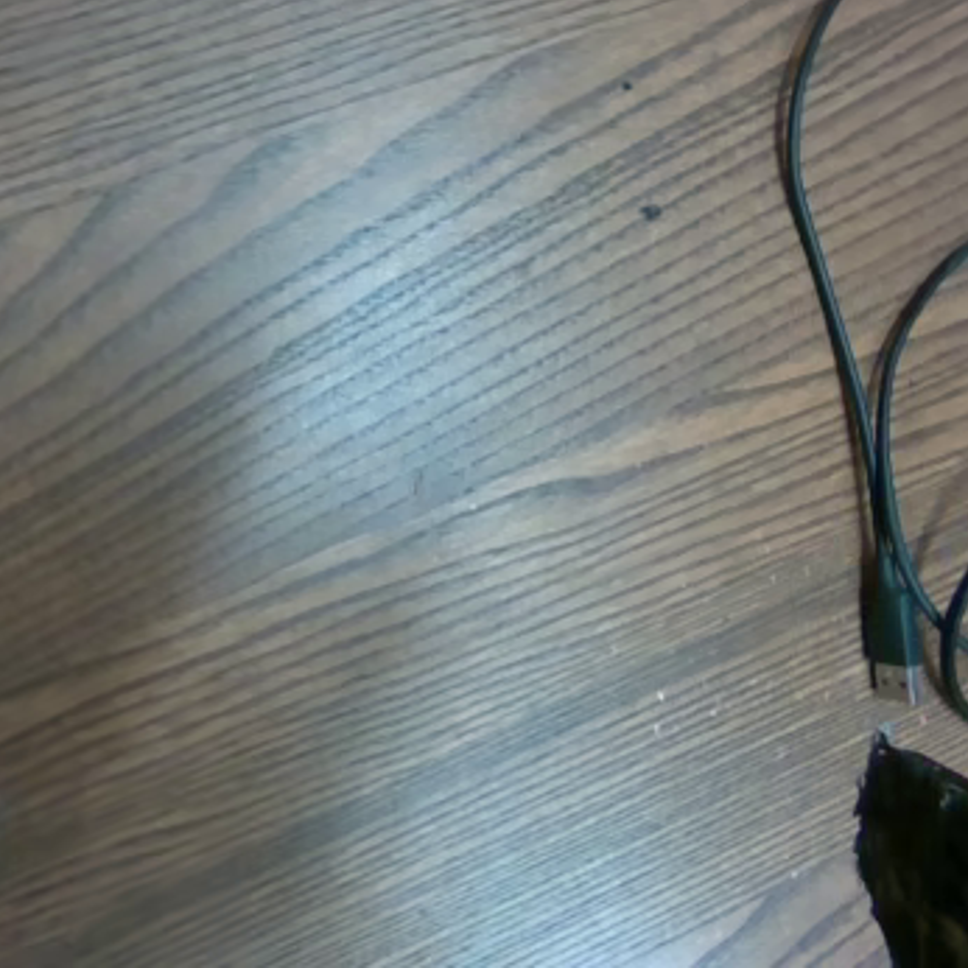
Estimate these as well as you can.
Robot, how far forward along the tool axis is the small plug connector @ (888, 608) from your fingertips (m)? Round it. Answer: 0.18 m
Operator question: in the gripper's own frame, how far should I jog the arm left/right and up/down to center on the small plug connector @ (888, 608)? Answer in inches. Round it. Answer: right 6 in and down 4 in
